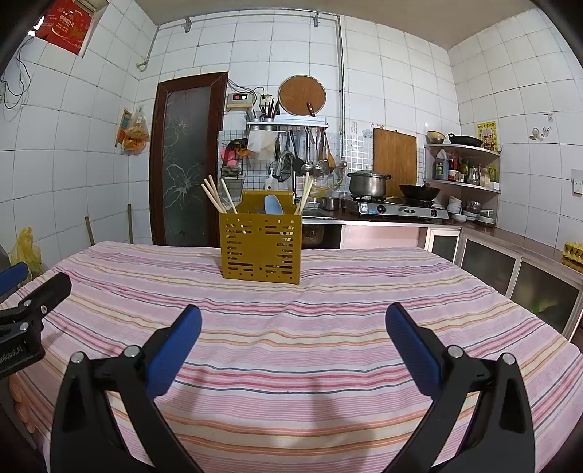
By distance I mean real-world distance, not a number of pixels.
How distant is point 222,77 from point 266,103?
47.2 centimetres

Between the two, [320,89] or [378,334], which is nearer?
[378,334]

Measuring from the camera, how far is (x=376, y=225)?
3.842 ft

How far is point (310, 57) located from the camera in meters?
1.414

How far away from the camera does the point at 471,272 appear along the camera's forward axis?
1147 mm

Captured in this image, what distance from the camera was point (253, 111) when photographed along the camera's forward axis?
1.478 meters

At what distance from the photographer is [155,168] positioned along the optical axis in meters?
1.559

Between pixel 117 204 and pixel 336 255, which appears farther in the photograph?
pixel 117 204

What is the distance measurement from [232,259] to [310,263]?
0.564 ft

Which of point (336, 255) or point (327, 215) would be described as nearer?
point (336, 255)

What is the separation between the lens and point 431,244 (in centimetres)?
124.7

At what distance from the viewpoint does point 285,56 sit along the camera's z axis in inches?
55.18

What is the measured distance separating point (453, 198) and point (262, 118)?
1738 mm

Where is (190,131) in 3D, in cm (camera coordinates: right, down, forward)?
(-81.9, -86.1, 152.1)

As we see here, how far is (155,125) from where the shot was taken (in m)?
1.461

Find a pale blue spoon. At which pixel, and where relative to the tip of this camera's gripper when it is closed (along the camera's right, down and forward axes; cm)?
[273,205], offset (-3.9, -10.3, 32.2)

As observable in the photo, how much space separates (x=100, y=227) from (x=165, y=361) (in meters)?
1.797

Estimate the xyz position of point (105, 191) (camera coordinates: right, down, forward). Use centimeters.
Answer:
(-142.6, -35.8, 124.3)
